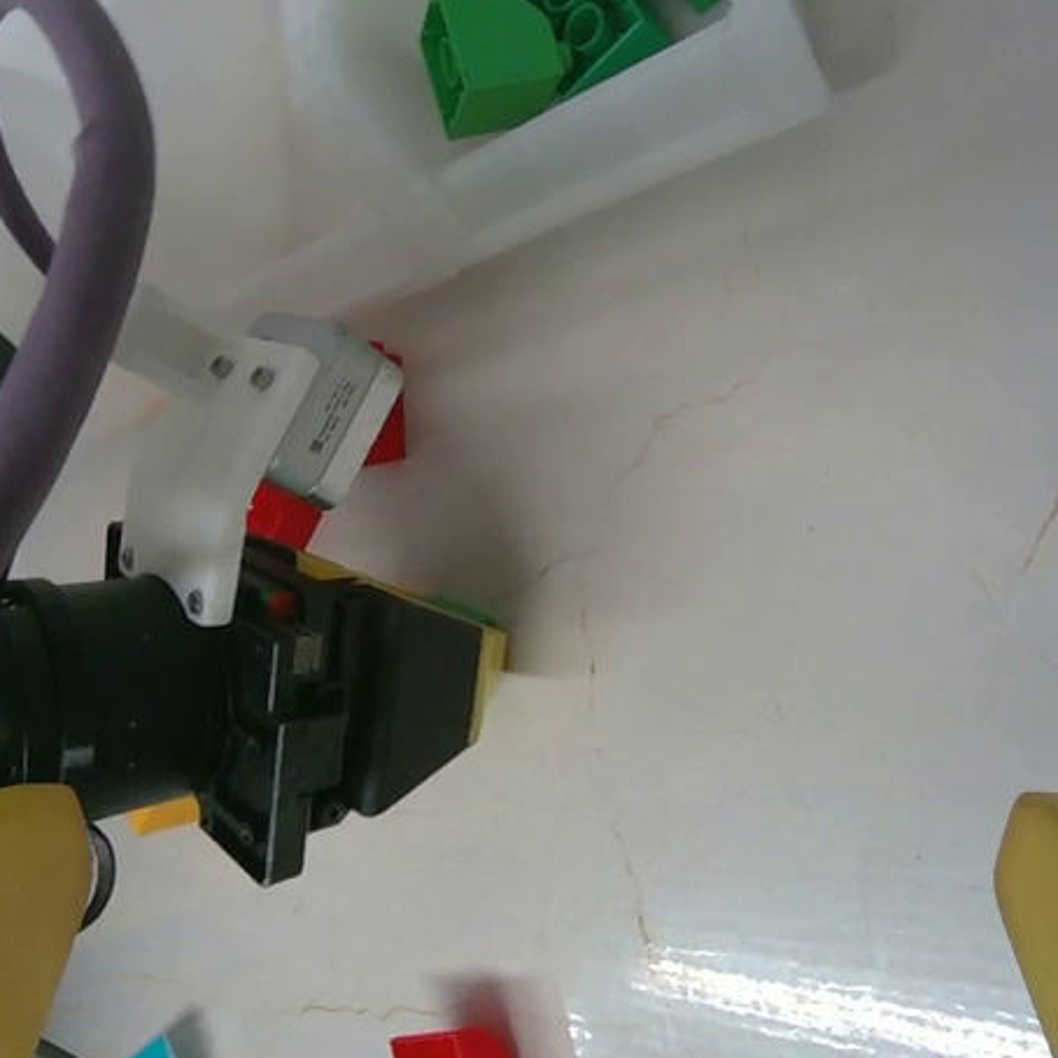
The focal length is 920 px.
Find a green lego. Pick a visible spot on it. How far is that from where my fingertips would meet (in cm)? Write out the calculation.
Where the fingertips would meet: at (544, 833), depth ≈ 9.4 cm
Green lego: at (497, 61), depth ≈ 24.5 cm
Forward = object depth − fingertip depth = 24.5 − 9.4 = 15.1 cm
Right of the fingertips ≈ -1.0 cm
Down from the fingertips ≈ -15.3 cm
Distance = √(forward² + right² + down²) = √(15.1² + (-1.0)² + (-15.3)²) = 21.5 cm
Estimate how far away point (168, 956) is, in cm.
42.1
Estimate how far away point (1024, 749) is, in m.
0.201
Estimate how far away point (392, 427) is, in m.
0.331
